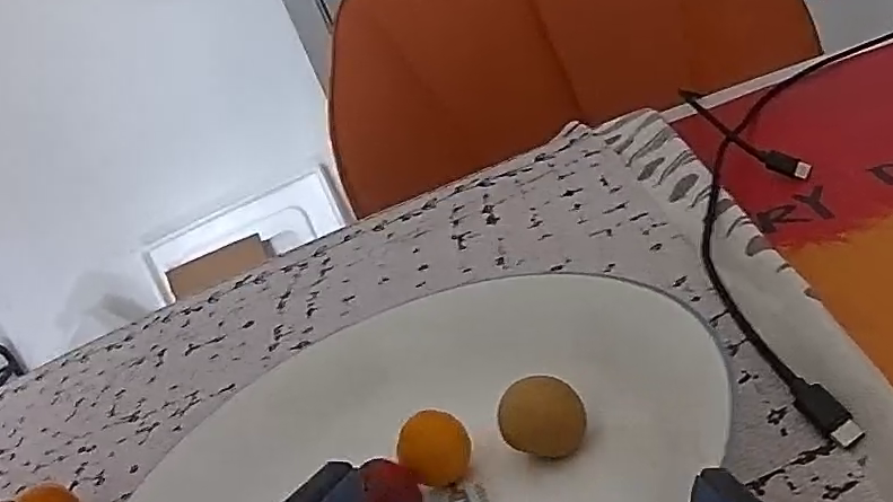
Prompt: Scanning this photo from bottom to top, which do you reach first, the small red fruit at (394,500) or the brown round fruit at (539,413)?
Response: The small red fruit.

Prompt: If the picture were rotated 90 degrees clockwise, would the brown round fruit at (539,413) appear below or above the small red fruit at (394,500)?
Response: Below.

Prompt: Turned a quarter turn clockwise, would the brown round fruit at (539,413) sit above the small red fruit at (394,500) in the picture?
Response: No.

